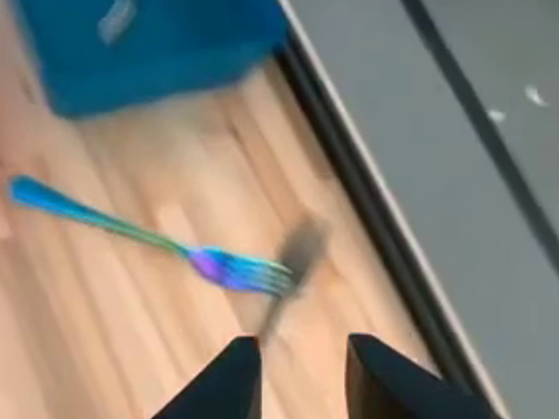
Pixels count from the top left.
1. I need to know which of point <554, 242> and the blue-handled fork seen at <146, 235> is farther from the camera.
point <554, 242>
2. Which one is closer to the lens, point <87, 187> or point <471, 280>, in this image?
point <87, 187>
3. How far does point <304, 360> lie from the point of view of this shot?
466 millimeters
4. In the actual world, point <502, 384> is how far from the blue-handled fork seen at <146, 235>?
1268 millimeters
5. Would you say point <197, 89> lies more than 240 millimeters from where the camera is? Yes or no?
yes
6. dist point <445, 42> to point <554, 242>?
622 millimeters
